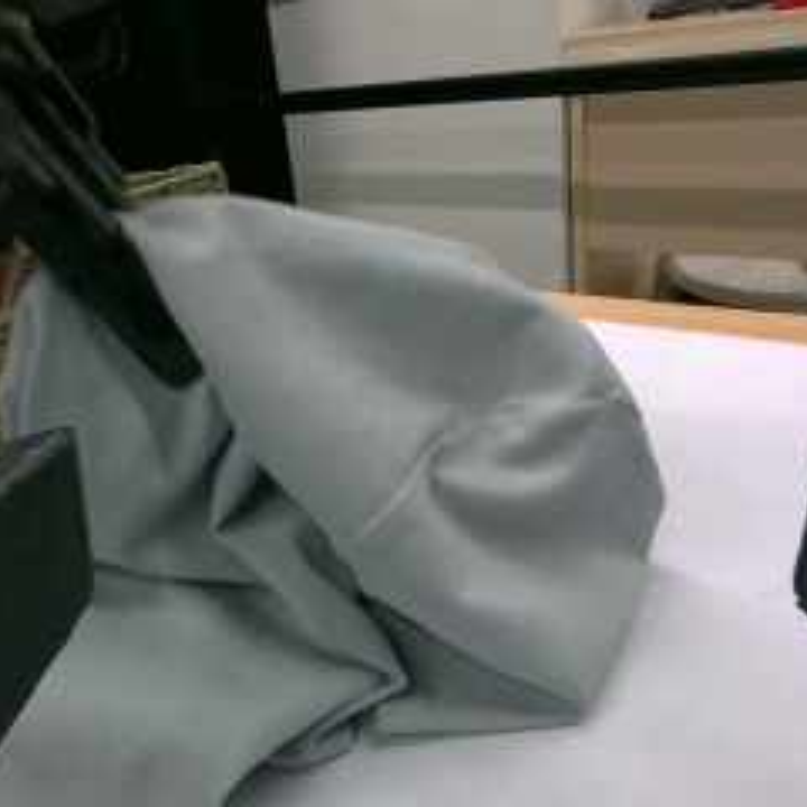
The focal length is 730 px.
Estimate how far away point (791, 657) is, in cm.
23.1
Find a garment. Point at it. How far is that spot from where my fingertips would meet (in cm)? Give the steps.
Where the fingertips would meet: pixel (433, 445), depth ≈ 11.2 cm
Garment: pixel (378, 502), depth ≈ 20.4 cm
Forward = object depth - fingertip depth = 20.4 - 11.2 = 9.2 cm
Right of the fingertips ≈ -0.8 cm
Down from the fingertips ≈ 2.1 cm
Straight-line distance = √(forward² + right² + down²) = √(9.2² + (-0.8)² + 2.1²) = 9.5 cm
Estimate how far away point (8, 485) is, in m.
0.077
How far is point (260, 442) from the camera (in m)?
0.203
